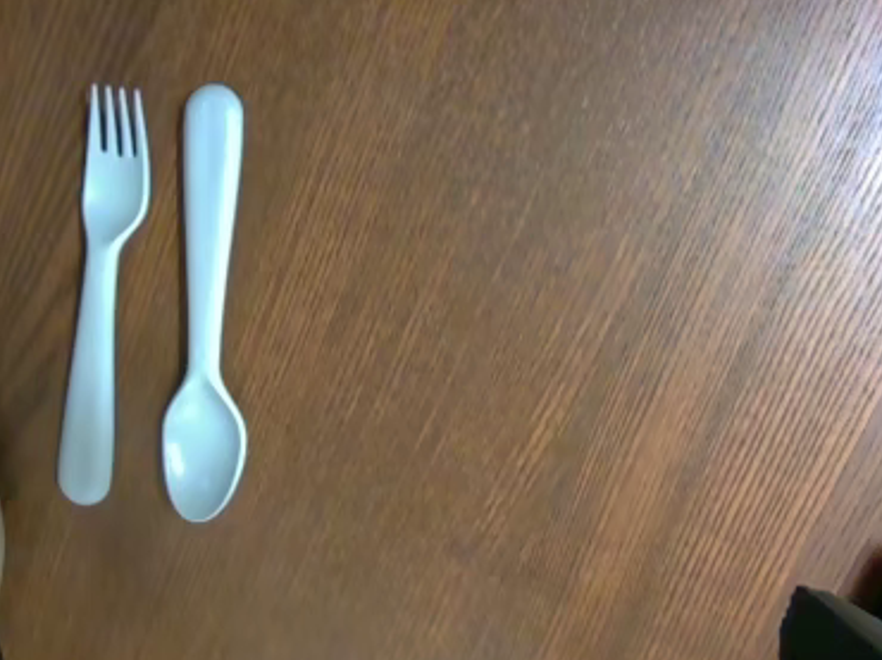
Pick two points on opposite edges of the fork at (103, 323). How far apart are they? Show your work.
Actual size: about 16.0 cm
Opposite edges: (88, 504), (124, 89)
Size in pixels = sqrt((124 - 88)^2 + (504 - 89)^2) = 417 px
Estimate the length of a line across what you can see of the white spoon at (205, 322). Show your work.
Actual size: about 16.2 cm
Opposite edges: (205, 86), (205, 520)
Size in pixels = 520 - 86 = 434 px
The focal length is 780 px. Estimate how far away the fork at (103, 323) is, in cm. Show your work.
Depth = focal length * actual size / size in pixels = 780 * 16.0 / 417 = 29.9 cm
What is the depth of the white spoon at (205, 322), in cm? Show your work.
Depth = focal length * actual size / size in pixels = 780 * 16.2 / 434 = 29.1 cm
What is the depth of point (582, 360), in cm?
28.1
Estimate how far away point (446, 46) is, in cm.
27.0
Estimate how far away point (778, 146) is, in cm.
26.1
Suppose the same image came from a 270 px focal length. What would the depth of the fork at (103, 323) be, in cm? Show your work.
Depth = focal length * actual size / size in pixels = 270 * 16.0 / 417 = 10.4 cm
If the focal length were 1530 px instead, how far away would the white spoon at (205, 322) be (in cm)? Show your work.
Depth = focal length * actual size / size in pixels = 1530 * 16.2 / 434 = 57.1 cm
